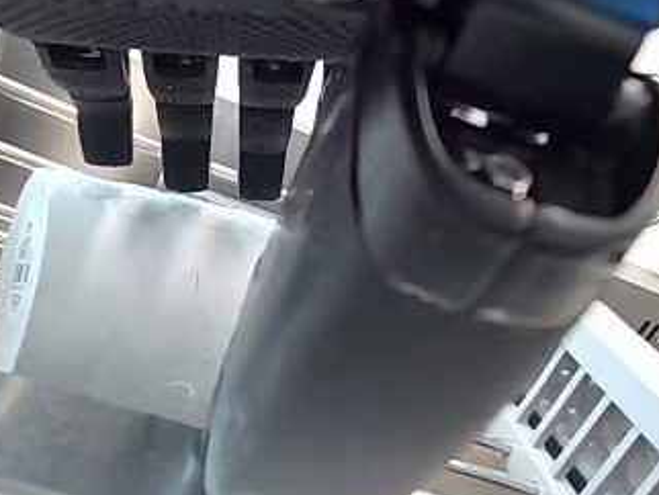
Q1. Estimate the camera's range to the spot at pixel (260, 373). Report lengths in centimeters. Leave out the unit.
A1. 7.7

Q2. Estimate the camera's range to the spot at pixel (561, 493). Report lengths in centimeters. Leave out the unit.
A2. 29.0

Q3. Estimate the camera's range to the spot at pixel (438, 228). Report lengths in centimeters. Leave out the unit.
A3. 5.4

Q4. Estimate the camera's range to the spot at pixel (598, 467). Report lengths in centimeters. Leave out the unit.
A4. 29.0

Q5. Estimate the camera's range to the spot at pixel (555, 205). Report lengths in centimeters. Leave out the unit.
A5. 5.7

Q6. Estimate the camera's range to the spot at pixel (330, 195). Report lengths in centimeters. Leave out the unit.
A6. 6.2

